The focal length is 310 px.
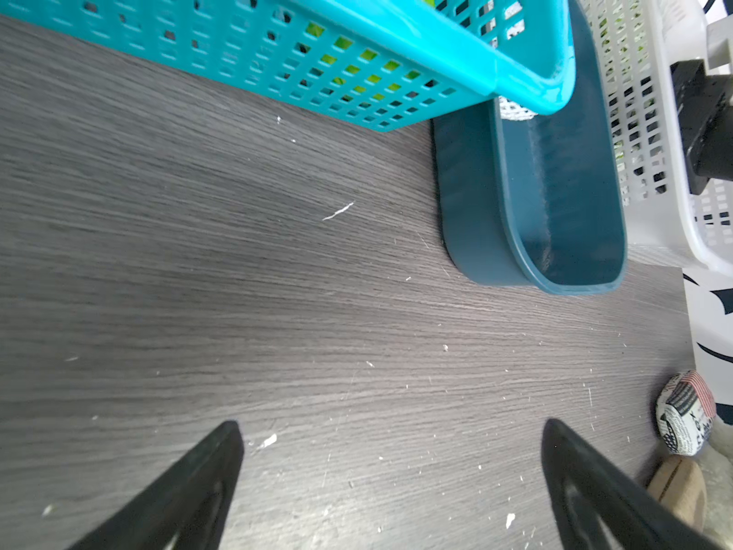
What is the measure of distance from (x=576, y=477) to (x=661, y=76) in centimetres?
30.6

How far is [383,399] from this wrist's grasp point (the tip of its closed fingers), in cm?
8.9

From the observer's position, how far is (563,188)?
275 mm

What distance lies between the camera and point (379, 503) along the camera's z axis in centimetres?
17.4

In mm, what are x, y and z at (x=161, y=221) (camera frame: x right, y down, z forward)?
(-88, -22, 138)

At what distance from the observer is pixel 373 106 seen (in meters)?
0.159

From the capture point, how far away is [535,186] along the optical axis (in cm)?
28.8

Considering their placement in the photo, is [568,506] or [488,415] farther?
[488,415]

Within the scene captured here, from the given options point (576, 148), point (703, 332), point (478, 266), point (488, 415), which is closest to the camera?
point (478, 266)

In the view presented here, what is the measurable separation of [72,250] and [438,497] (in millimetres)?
222

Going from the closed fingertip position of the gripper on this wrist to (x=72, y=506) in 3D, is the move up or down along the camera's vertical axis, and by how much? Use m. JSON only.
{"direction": "down", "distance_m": 0.028}

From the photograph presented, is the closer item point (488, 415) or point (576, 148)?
point (488, 415)

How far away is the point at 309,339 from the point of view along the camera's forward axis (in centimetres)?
16.5

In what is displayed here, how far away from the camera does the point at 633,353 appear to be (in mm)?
372

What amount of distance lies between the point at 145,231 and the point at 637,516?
17.7 centimetres

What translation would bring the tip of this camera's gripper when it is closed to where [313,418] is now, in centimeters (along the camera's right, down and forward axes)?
(-3.3, 2.1, 6.5)

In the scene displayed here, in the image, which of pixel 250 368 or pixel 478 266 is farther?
pixel 478 266

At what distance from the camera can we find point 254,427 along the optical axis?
0.147m

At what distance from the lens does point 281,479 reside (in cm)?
15.1

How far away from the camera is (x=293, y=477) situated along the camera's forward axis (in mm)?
154

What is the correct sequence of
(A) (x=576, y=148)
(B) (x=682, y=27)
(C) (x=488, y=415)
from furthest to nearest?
(B) (x=682, y=27), (A) (x=576, y=148), (C) (x=488, y=415)

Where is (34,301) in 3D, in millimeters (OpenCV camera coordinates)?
(-117, 9, 117)

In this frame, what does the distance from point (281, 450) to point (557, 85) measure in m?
0.197

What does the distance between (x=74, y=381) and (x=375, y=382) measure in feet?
0.427

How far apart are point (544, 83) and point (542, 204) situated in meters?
0.199

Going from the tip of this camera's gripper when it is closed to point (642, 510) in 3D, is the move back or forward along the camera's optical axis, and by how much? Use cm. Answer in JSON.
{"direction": "back", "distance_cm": 3.7}

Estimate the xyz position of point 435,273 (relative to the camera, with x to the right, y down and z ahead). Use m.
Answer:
(0.050, -0.002, 0.216)
